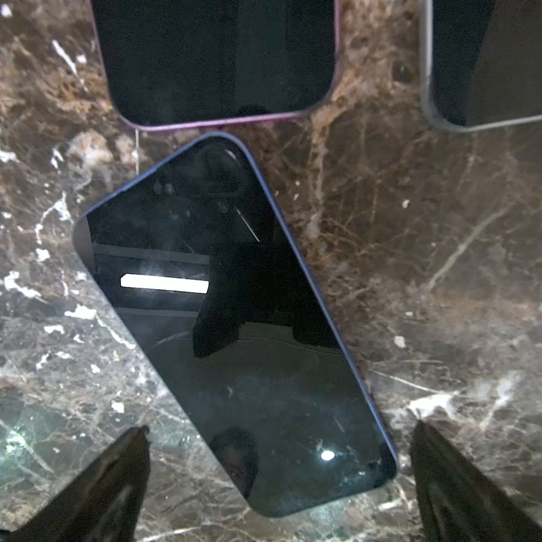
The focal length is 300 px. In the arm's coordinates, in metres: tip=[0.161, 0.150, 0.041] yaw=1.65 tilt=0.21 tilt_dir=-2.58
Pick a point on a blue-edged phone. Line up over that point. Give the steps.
Blue-edged phone: pixel (231, 328)
Where the gripper would land: (284, 378)
Gap right in the image ≈ -0.020 m
Gap up in the image ≈ 0.021 m
Image right, in the arm's axes = (cos(yaw), sin(yaw)) = (cos(1.65), sin(1.65)) = (-0.079, 0.997)
Image up, in the arm's axes = (-sin(yaw), cos(yaw)) = (-0.997, -0.079)
Move = gap right × image right + gap up × image up = -0.020 × (-0.079, 0.997) + 0.021 × (-0.997, -0.079) = (-0.019, -0.022) m
Goal = tip + move = (0.161, 0.150) + (-0.019, -0.022) = (0.142, 0.128) m
Distance to move = √((-0.019)² + (-0.022)²) = 0.029 m
Lined up to begin with (within 0.02 m)? 0.029 ≥ 0.02, so no
